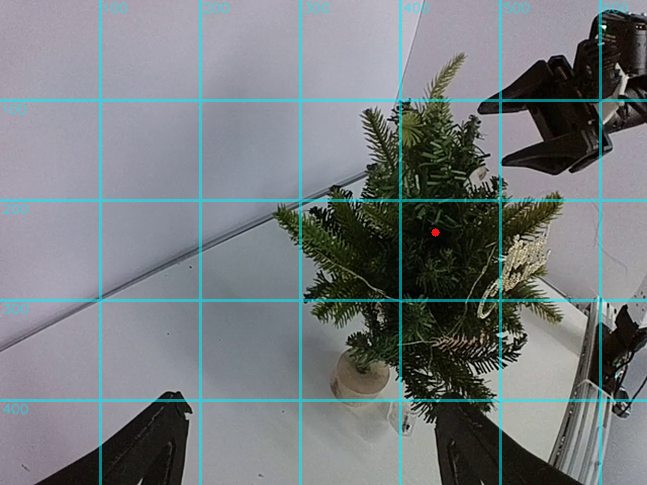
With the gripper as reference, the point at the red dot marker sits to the right.
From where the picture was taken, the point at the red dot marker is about 0.24 m away.
